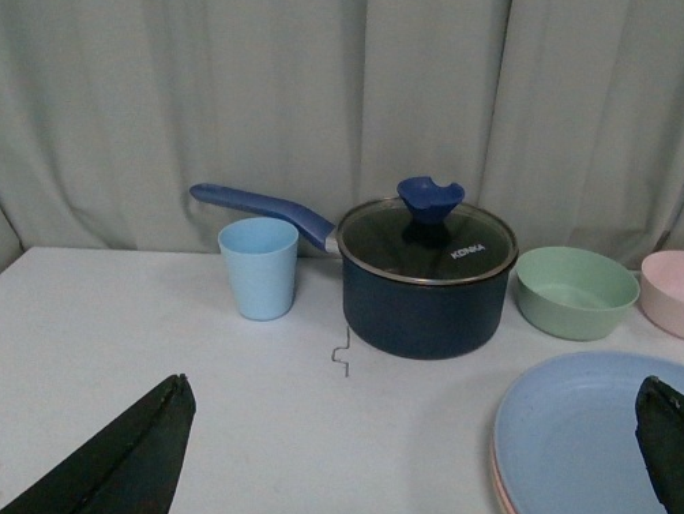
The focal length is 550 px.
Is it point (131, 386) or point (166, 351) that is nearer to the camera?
point (131, 386)

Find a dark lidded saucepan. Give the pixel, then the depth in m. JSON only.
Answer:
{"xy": [425, 278], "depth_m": 0.450}

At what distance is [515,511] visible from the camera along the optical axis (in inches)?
13.13

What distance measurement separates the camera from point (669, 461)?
3.46 inches

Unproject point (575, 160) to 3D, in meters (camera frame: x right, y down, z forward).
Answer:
(0.238, -0.098, 0.547)

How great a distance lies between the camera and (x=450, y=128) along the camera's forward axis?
0.54 metres

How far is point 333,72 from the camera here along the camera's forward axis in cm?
52.0

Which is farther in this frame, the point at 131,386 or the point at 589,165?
the point at 589,165

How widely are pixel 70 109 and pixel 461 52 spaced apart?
1.300ft

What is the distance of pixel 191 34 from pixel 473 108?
276 millimetres

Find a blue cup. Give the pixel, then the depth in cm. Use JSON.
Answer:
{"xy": [258, 266], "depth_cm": 50.4}

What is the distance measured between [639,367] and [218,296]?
41.1cm

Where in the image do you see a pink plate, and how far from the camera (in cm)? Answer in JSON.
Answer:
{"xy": [506, 511], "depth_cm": 34.2}

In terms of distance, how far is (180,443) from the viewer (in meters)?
0.10

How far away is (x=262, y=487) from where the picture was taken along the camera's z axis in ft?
1.25

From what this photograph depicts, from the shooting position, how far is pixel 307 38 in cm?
50.4

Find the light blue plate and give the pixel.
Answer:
[613, 476]

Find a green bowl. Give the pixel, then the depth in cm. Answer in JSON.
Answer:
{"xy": [577, 292], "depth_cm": 59.2}

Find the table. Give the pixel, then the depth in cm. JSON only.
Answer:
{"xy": [123, 340], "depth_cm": 52.6}

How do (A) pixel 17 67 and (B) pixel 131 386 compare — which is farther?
(A) pixel 17 67

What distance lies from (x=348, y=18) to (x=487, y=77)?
0.455 ft

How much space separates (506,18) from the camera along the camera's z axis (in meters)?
0.48

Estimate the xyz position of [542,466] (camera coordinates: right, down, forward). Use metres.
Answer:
(0.144, 0.150, 0.382)
